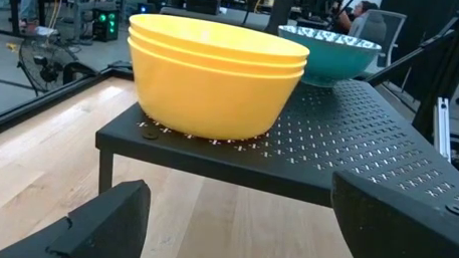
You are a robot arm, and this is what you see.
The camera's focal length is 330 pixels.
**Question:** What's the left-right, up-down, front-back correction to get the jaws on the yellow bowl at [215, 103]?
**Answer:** The fingertips need to go 6 millimeters left, 2 millimeters up and 87 millimeters forward.

